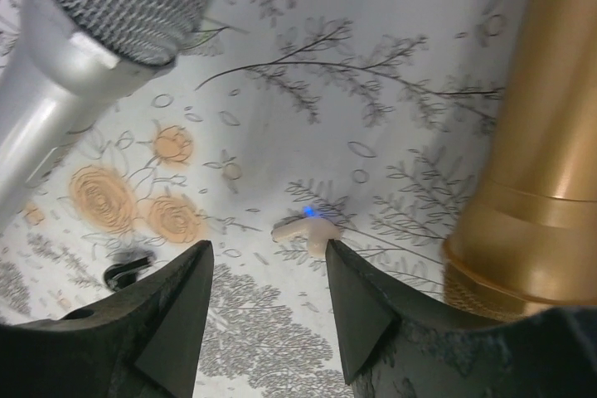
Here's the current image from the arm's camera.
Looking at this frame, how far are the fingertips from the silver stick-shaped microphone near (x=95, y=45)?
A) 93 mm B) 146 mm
A) 93 mm
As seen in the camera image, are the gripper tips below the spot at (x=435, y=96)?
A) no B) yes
B) yes
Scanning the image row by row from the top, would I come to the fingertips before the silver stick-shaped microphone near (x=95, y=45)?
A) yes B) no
B) no
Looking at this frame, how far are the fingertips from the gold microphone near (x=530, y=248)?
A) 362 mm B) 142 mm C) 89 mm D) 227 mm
C) 89 mm
